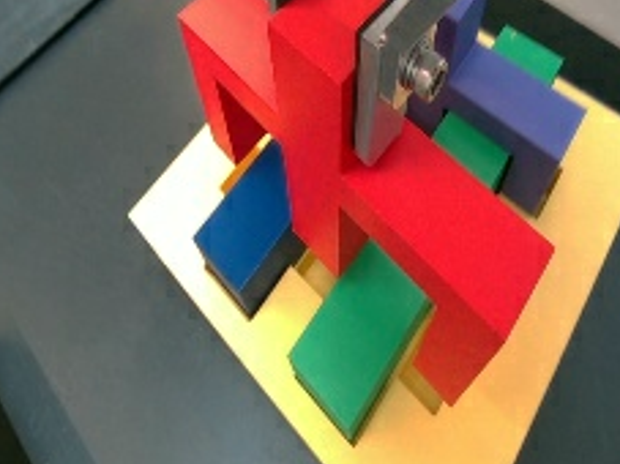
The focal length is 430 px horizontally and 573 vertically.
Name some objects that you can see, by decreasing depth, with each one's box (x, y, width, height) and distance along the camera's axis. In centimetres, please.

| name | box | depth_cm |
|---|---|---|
| green block | [494, 27, 69, 58] | 25.2 |
| green block | [434, 112, 77, 79] | 22.6 |
| blue block | [194, 142, 109, 175] | 22.2 |
| purple block | [418, 44, 166, 169] | 21.2 |
| green block | [290, 243, 139, 199] | 19.6 |

